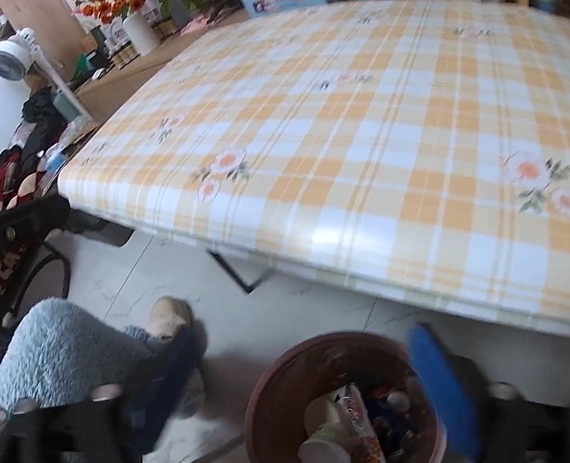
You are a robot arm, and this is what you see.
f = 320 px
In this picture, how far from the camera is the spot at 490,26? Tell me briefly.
Estimated at 32.9 cm.
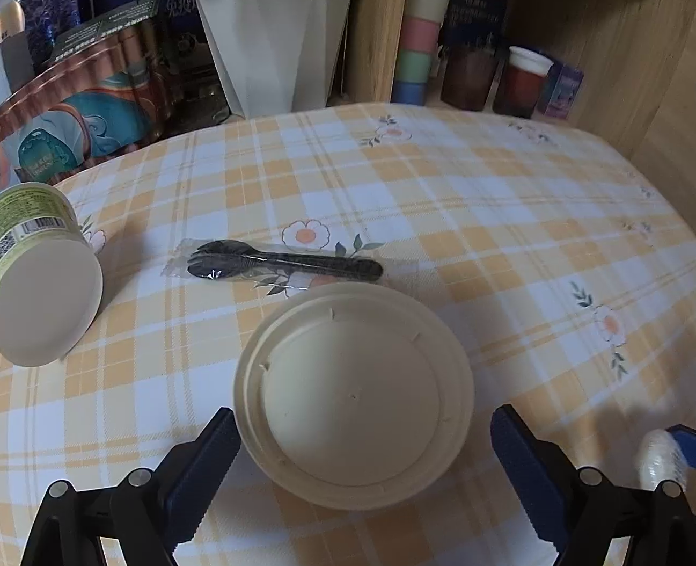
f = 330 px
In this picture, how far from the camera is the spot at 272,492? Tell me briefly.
Estimated at 10.3 cm.
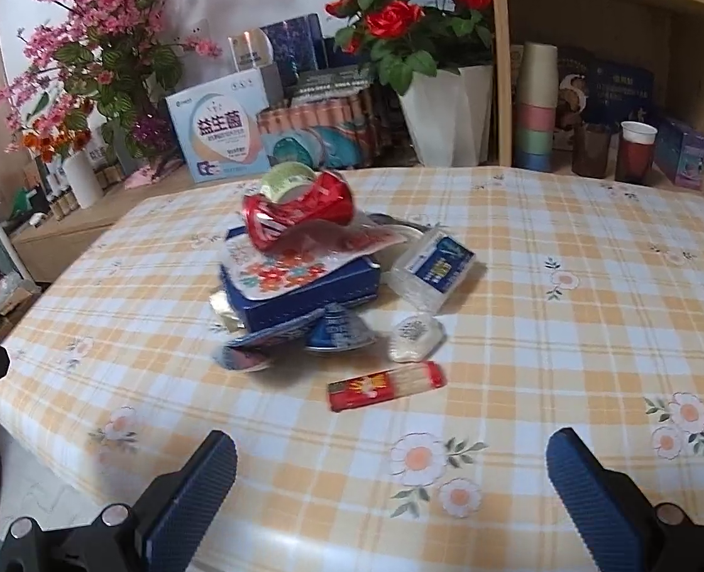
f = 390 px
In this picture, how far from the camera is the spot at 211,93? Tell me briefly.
Estimated at 72.6 cm.
